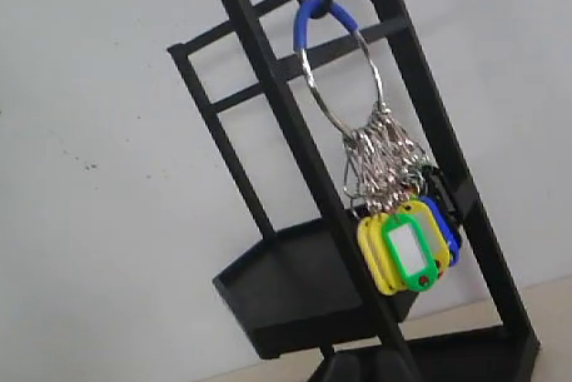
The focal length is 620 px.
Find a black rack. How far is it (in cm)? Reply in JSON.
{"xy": [287, 306], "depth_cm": 42.1}
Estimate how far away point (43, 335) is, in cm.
89.0
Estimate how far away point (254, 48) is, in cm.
31.6
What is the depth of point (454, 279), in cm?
73.1
